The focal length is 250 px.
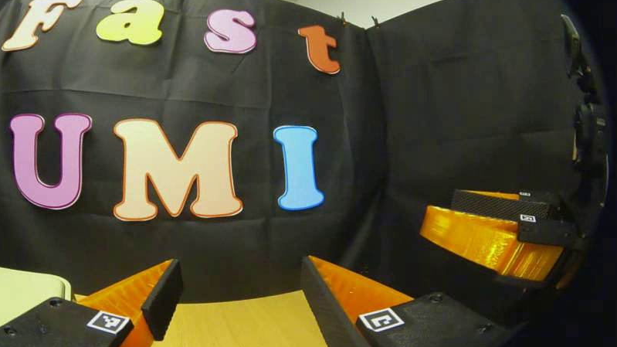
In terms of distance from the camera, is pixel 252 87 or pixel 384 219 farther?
pixel 384 219

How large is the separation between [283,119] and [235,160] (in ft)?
0.706

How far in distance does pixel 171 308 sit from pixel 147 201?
51.2 cm

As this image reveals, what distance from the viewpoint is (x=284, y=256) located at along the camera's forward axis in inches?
28.70

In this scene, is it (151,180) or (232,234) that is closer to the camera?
(151,180)

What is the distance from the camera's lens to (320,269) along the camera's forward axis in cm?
14.6

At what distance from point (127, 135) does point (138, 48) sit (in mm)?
306

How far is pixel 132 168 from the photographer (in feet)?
1.603

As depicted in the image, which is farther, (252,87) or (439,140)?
(439,140)

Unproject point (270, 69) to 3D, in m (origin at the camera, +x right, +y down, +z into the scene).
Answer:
(-0.108, -0.375, 0.720)

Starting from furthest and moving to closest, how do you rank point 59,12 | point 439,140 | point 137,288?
point 439,140, point 59,12, point 137,288

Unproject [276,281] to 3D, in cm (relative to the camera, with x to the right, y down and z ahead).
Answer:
(-8.2, 39.2, 71.8)

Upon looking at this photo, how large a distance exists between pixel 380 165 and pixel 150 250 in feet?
2.653

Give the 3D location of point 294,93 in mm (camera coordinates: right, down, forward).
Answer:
(-37, -293, 770)

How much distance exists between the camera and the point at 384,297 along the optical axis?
0.108m

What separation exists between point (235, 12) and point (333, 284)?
0.905 m

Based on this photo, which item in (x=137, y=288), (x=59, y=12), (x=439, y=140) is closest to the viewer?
(x=137, y=288)

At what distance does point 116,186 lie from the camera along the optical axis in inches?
18.45

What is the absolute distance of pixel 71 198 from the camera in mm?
397

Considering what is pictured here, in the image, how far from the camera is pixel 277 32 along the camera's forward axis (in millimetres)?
741

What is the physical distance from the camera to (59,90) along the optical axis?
35.9cm

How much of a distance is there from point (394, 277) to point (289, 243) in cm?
46.5

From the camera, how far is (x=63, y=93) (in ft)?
1.205
